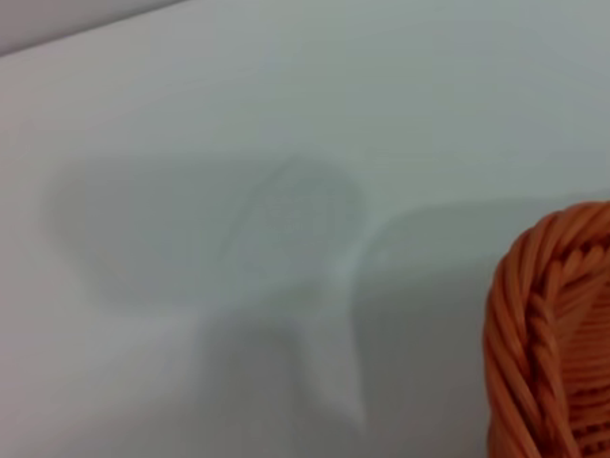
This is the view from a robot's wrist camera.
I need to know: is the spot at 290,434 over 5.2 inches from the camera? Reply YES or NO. YES
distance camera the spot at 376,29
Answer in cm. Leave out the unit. 32.6
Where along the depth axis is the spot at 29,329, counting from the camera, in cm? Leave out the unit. 27.7
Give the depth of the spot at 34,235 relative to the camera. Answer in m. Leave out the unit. 0.289
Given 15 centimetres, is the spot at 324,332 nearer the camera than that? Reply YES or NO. NO
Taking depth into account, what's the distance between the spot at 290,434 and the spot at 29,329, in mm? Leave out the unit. 92
